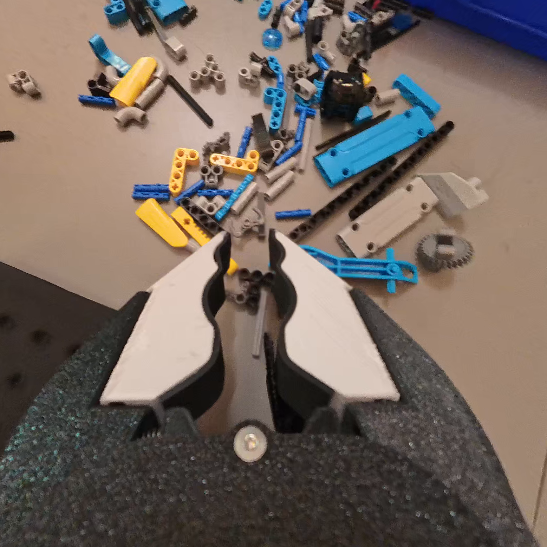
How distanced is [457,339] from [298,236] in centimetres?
12.4

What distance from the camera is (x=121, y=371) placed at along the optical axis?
6.7 cm

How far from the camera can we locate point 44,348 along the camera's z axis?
0.145m

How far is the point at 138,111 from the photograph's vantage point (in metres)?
0.180

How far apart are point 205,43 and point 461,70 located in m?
0.199

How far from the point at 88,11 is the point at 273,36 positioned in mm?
139

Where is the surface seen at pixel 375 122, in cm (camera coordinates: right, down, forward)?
(7.3, -11.1, 21.0)

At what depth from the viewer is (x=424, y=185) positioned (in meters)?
0.200

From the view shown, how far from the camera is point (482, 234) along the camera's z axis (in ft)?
0.687

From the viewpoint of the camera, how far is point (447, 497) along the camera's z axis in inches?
1.91

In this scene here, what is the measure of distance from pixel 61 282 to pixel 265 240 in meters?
0.131

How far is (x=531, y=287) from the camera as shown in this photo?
0.684ft

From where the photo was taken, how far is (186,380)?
0.217ft

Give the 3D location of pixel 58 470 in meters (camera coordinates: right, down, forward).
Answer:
(-0.039, 0.036, 0.050)

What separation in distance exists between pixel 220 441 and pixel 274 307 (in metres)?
0.131

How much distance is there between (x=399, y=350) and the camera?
7.7cm

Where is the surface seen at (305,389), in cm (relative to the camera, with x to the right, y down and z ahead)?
(0.7, 2.8, 7.0)

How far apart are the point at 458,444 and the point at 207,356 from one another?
56 millimetres
